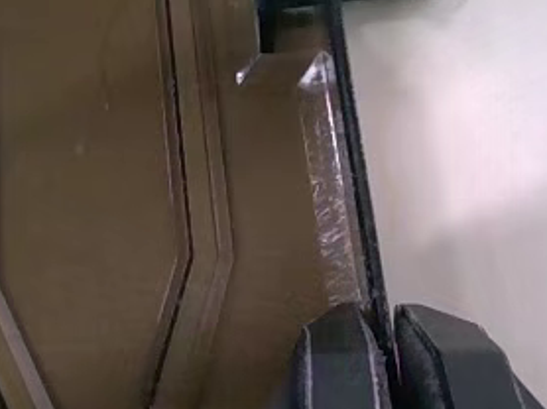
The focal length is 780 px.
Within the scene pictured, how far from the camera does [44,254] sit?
10.1 cm

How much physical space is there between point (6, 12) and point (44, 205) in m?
0.031

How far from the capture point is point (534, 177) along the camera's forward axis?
0.116m

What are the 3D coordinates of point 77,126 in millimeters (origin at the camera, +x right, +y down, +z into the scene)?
(-27, -10, 108)

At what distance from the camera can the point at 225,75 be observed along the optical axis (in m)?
0.111

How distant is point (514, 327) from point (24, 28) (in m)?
0.081

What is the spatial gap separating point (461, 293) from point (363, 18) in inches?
1.80

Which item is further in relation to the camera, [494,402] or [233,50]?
[233,50]

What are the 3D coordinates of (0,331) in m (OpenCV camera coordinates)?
(-0.034, 0.016, 0.097)

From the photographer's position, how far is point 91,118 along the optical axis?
10.8cm

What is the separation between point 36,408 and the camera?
0.306 ft

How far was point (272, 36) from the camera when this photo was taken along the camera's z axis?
0.373 ft

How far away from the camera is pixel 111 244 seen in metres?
0.102

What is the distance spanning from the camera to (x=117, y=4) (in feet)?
0.376

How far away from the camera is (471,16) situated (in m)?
0.126

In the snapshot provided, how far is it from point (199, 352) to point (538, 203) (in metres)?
0.055

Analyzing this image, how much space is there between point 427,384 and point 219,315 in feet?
0.110

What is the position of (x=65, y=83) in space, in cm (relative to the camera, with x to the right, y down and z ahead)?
(-2.9, -1.7, 11.0)

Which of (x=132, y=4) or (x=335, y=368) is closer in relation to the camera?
(x=335, y=368)

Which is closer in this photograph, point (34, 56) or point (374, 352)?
point (374, 352)
